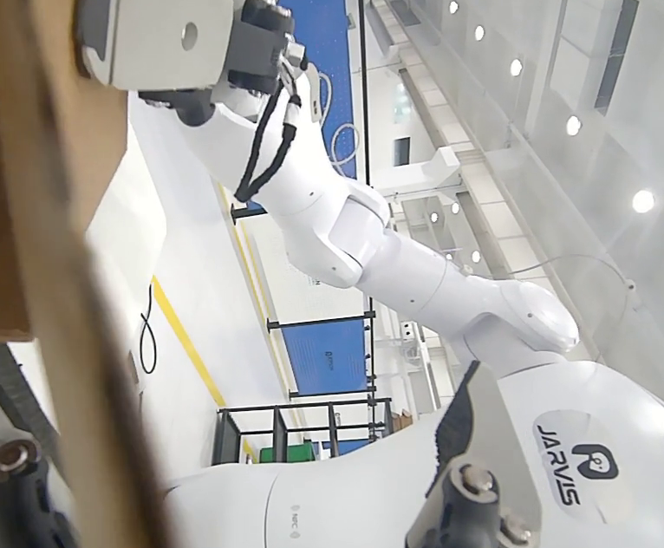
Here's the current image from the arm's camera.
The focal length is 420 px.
Between the surface at (577, 420) and the surface at (32, 527), the more distant from the lens is the surface at (577, 420).
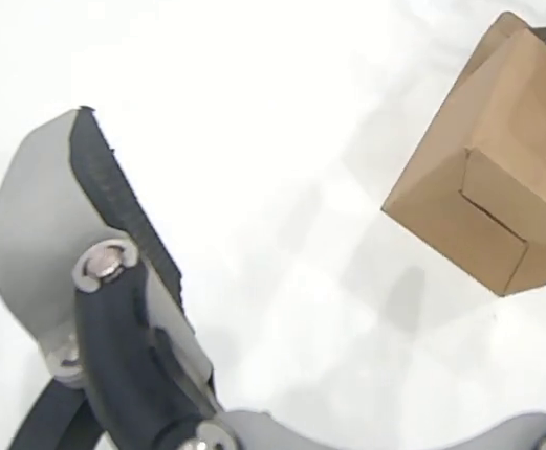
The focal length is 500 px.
Between the surface at (525, 183) and the surface at (228, 321), the more distant from the lens is the surface at (228, 321).
